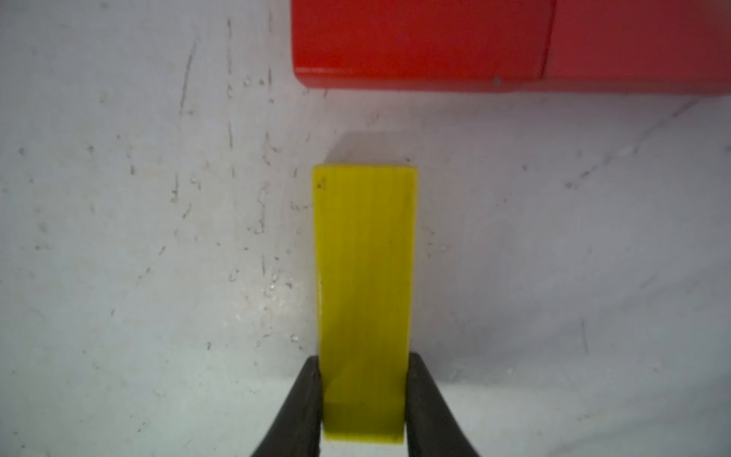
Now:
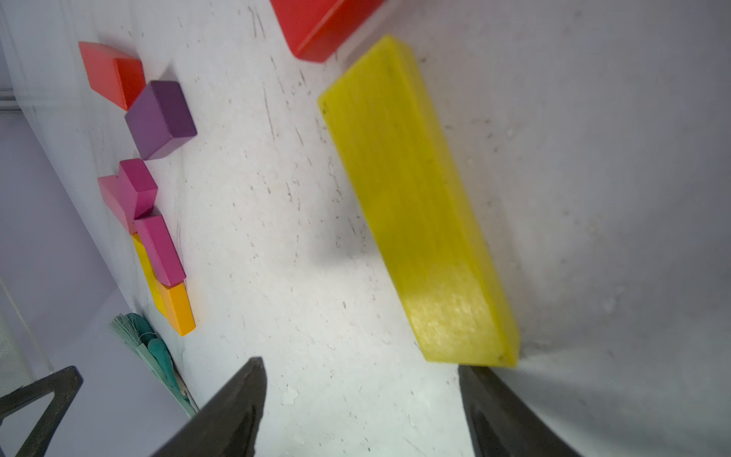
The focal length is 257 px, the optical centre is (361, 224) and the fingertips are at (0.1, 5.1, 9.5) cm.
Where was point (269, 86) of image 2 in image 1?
[207, 48]
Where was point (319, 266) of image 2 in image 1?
[185, 293]
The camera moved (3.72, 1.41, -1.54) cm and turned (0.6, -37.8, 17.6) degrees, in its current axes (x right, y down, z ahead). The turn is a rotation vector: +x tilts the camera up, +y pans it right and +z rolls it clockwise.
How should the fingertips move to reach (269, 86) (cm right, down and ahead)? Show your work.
Match in image 1: (207, 48)
Lens distortion: small
With the camera's turn undone = (207, 48) rotated by (-0.6, 37.8, -17.6) degrees = (354, 104)
Disparity in x = 354 - 269 = 85 px
Pixels from centre = 354 - 361 = -7 px
Depth = (focal length · move right - pixels from centre · move ahead) / disparity = (257 · 3.72 - (-7) · (-1.54)) / 85 = (956.04 - 10.78) / 85 = 945.26 / 85 = 11.1 cm
Right of the camera ≈ -4.0 cm
Down from the camera ≈ -5.6 cm
Offset = (right, down, depth) - fingertips = (-4.0, -5.6, 11.1) - (0.1, 5.1, 9.5) = (-4.1, -10.7, 1.6) cm
Would the fingertips close on that exact spot? no
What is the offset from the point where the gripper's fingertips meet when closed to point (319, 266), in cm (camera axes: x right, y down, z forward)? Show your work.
Match in image 1: (185, 293)
Lens distortion: small
With the camera's turn undone = (185, 293) rotated by (-0.6, 37.8, -17.6) degrees = (398, 304)
Disparity in x = 398 - 319 = 79 px
Pixels from centre = 398 - 361 = 37 px
Depth = (focal length · move right - pixels from centre · move ahead) / disparity = (257 · 3.72 - 37 · (-1.54)) / 79 = (956.04 - (-56.98)) / 79 = 1013.02 / 79 = 12.8 cm
Right of the camera = (x - centre x) · depth / focal length = (319 - 361) · 12.8 / 257 = -2.1 cm
Down from the camera = (y - centre y) · depth / focal length = (266 - 224) · 12.8 / 257 = 2.1 cm
Offset = (right, down, depth) - fingertips = (-2.1, 2.1, 12.8) - (0.1, 5.1, 9.5) = (-2.2, -3.0, 3.3) cm
Would the fingertips close on that exact spot? no
